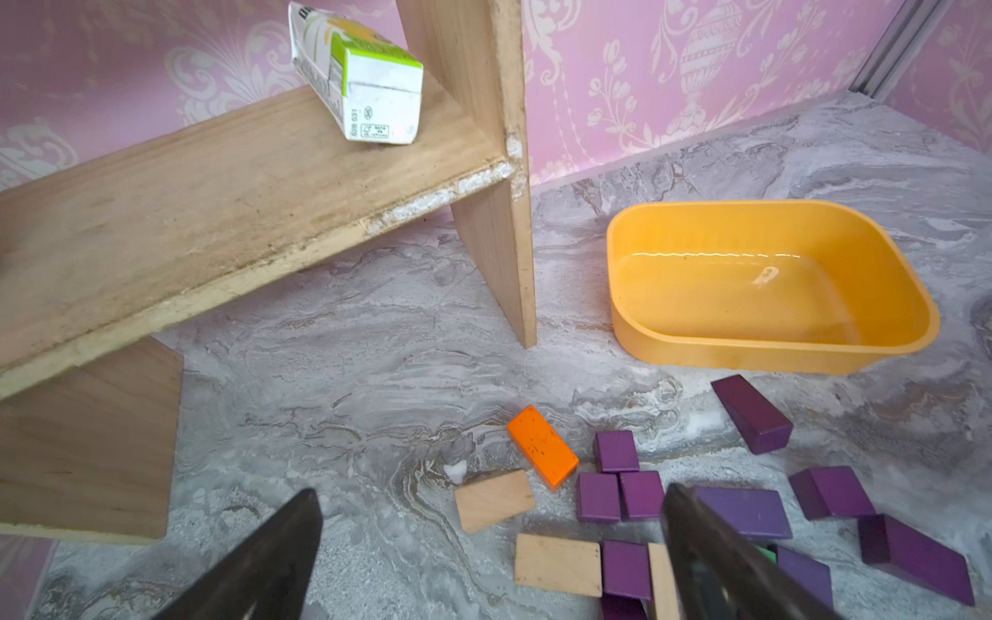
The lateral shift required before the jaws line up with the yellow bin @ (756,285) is 0.29 m right.
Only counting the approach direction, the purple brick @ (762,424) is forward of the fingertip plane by 0.15 m.
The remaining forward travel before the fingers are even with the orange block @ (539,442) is 0.15 m.
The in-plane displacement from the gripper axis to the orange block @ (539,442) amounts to 0.04 m right and 0.14 m down.
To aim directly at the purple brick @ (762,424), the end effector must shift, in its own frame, down.
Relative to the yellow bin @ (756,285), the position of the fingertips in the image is lower.
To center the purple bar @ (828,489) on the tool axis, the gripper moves 0.24 m right and 0.14 m down.
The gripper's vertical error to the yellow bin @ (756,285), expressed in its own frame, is 0.06 m down.
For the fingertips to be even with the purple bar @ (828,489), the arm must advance 0.10 m.
